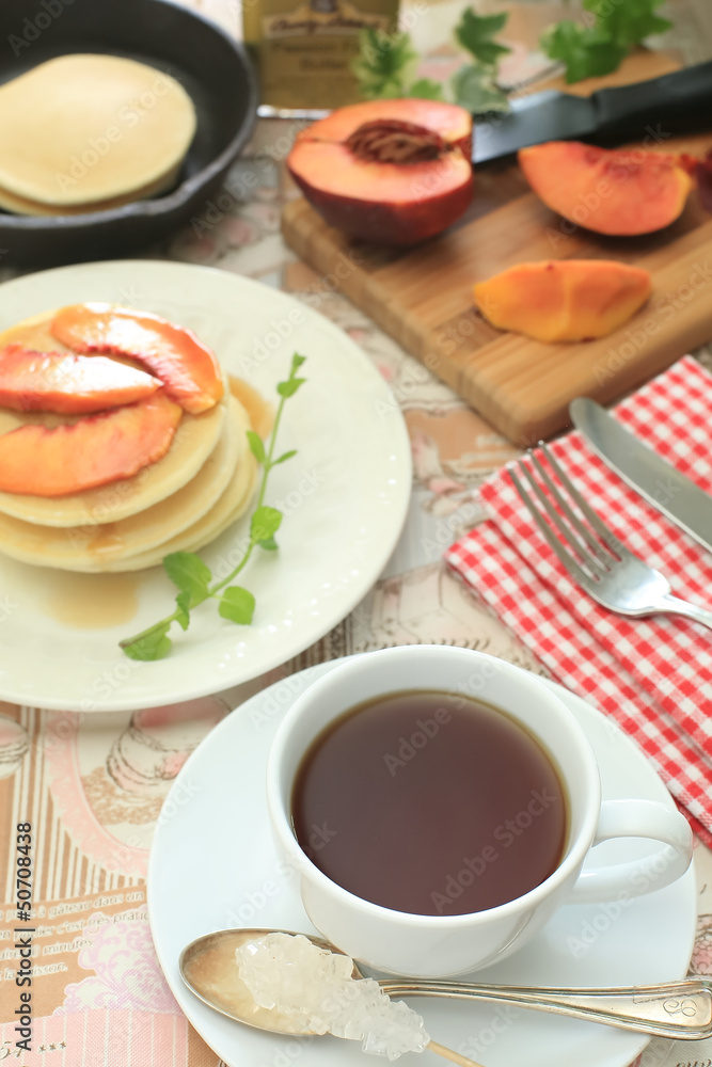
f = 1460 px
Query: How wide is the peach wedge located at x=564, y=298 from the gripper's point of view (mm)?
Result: 31 mm
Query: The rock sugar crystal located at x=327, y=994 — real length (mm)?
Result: 54 mm
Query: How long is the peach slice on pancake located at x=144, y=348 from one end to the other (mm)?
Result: 61 mm
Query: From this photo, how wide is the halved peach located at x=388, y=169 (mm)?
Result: 73 mm
